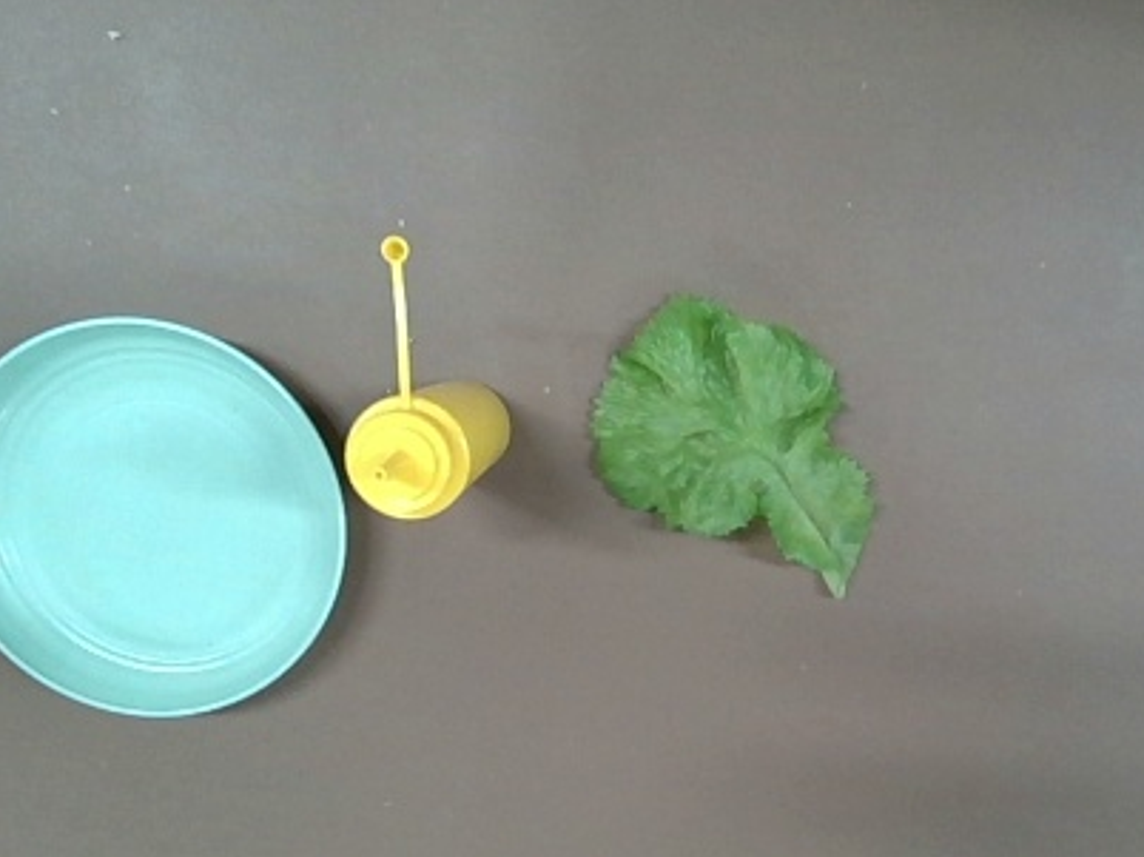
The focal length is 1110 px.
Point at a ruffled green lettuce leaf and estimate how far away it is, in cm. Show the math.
Pixel: (735, 437)
Opposite edges: (606, 379), (872, 488)
Size in the image = sqrt((872 - 606)**2 + (488 - 379)**2) = 287 px
Physical size ~ 14.3 cm
Distance = focal length * physical size / size in the image = 1110 * 14.3 / 287 = 55.3 cm
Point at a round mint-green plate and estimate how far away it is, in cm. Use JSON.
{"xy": [143, 516], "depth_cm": 55.4}
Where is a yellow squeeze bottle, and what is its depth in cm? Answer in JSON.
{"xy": [428, 445], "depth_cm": 40.1}
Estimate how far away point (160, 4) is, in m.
0.514
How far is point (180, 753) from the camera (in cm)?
58.7
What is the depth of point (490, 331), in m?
0.547
